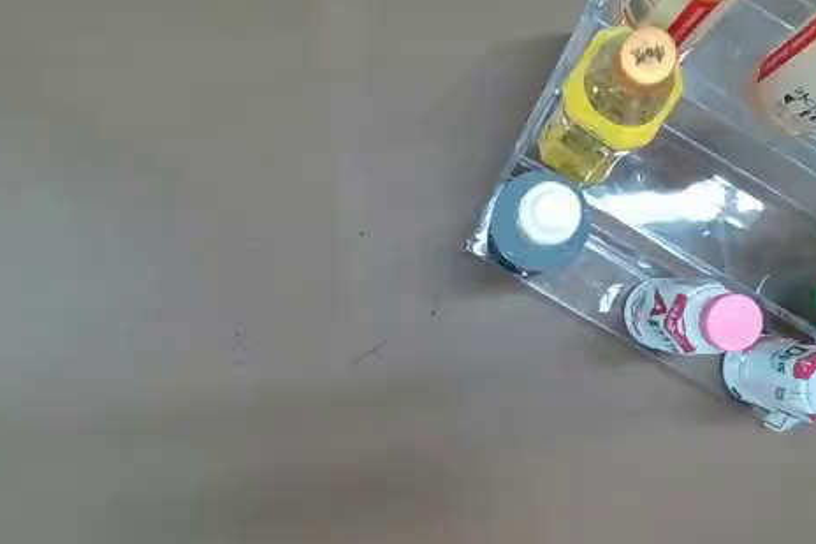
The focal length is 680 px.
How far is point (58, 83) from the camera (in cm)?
63.2
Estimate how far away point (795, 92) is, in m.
0.390
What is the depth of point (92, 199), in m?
0.642
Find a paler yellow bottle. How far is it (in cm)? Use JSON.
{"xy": [621, 90], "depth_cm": 35.1}
